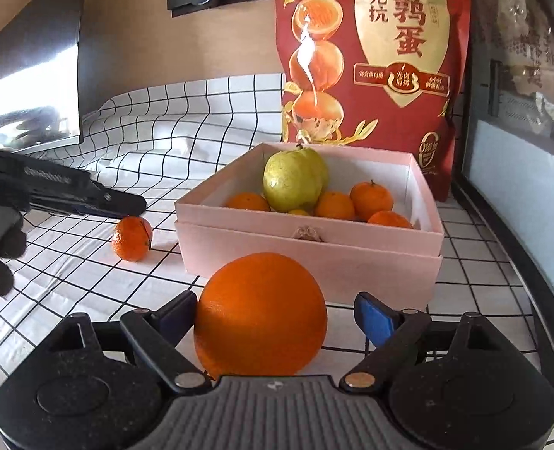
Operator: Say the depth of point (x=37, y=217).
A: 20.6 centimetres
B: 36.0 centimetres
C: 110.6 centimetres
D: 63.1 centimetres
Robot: B
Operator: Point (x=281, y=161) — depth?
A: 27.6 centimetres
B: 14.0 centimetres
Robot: A
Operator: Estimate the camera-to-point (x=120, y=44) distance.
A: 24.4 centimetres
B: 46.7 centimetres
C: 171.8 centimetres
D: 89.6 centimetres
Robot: B
